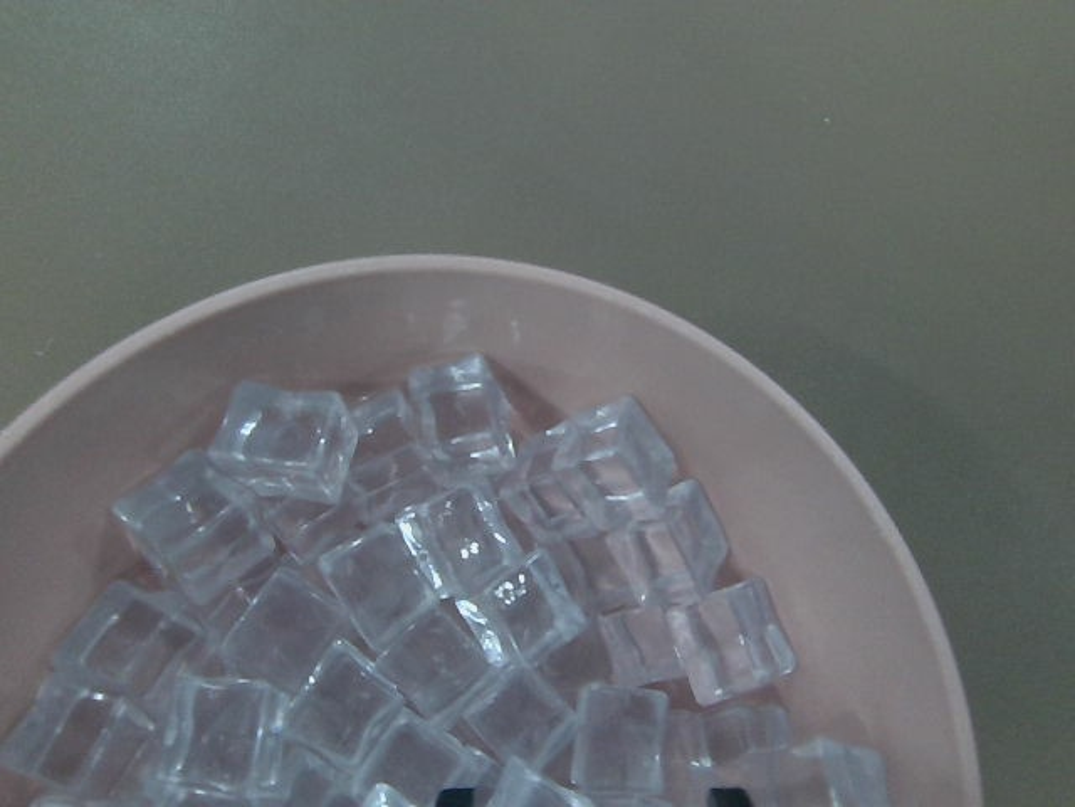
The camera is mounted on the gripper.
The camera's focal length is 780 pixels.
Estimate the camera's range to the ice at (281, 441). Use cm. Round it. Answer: Approximately 17 centimetres
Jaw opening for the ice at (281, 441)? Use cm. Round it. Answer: Approximately 3 centimetres
